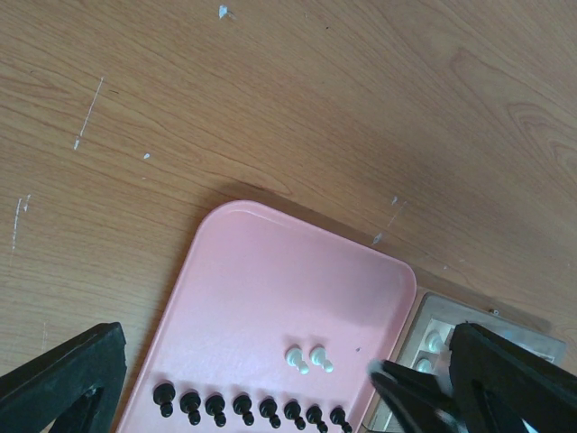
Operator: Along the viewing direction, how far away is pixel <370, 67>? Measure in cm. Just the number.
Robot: 28.3
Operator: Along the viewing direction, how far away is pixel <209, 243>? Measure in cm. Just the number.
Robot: 25.4
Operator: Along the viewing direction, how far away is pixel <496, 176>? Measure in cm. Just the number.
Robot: 37.1
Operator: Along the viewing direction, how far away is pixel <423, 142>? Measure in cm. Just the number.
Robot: 32.1
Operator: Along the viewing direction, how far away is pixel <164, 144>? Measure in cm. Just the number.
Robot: 23.1
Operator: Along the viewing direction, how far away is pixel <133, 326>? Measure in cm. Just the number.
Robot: 24.6
